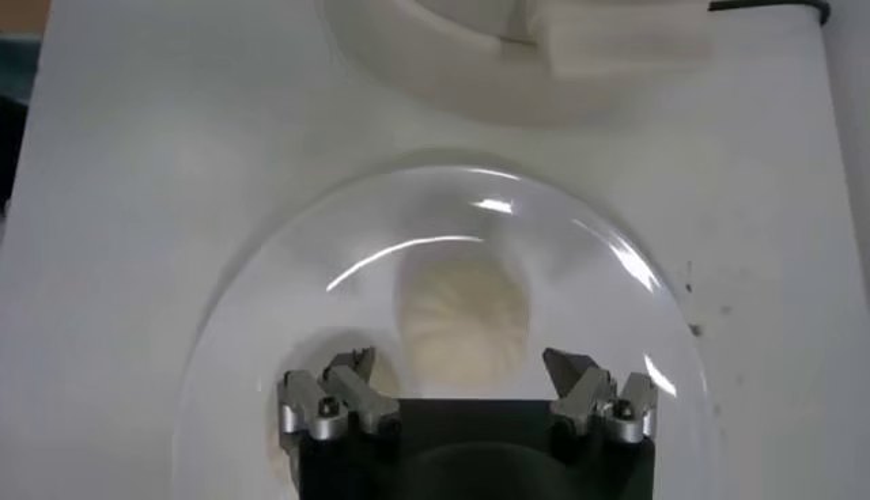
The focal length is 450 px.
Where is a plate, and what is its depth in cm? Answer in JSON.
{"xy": [309, 298], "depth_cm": 27.2}
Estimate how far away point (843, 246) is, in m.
0.344
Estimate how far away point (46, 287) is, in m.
0.263
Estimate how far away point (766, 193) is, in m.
0.344
